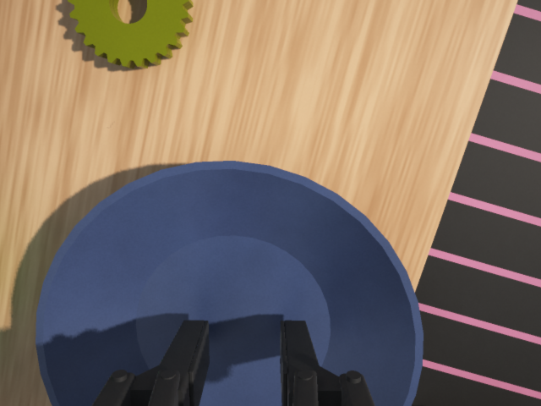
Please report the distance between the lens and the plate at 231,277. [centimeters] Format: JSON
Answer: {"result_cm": 19}
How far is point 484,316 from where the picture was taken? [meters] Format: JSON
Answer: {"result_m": 0.19}
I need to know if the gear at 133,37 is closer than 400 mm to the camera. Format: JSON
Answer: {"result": true}
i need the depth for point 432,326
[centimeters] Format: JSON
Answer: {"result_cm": 19}
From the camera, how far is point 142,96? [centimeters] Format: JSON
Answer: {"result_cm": 18}
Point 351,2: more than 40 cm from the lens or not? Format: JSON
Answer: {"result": false}
